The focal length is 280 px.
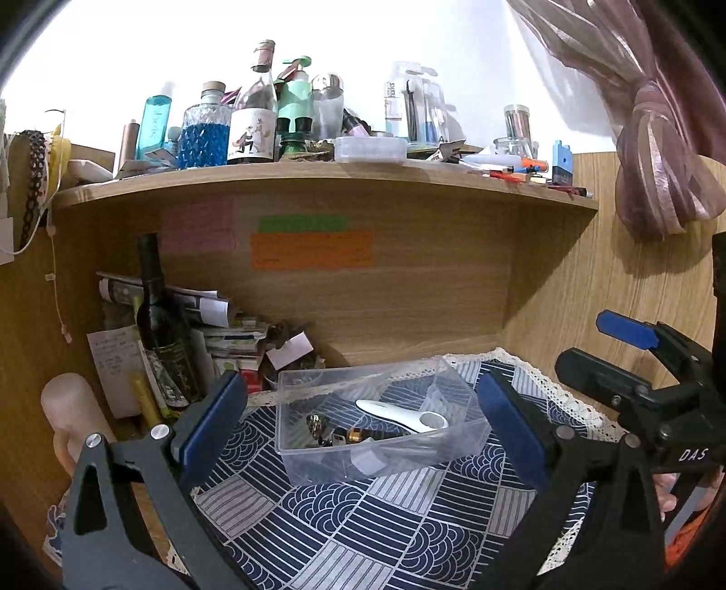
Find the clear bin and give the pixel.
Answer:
(381, 427)

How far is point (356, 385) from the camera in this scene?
444mm

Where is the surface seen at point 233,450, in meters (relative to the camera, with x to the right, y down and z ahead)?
(-0.173, 0.209, 0.302)

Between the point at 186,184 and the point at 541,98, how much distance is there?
67.1 cm

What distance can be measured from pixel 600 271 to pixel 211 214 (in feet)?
2.10

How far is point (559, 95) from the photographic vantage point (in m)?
0.35

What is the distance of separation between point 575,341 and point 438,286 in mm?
286

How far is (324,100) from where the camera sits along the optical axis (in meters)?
0.30

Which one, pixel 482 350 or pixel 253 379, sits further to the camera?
pixel 482 350

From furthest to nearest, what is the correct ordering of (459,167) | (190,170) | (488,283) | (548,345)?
1. (488,283)
2. (548,345)
3. (459,167)
4. (190,170)

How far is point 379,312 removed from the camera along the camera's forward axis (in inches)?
20.47

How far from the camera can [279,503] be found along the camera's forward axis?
0.784ft

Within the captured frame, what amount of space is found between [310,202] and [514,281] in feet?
1.47

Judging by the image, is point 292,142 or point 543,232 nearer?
point 292,142

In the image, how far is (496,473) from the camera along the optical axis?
0.28 m

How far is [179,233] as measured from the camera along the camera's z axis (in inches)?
15.66

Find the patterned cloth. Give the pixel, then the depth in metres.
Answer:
(344,513), 0.235 metres

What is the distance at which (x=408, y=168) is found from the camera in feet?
0.80

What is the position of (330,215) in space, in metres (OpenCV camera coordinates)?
(-0.055, -0.131, 0.450)
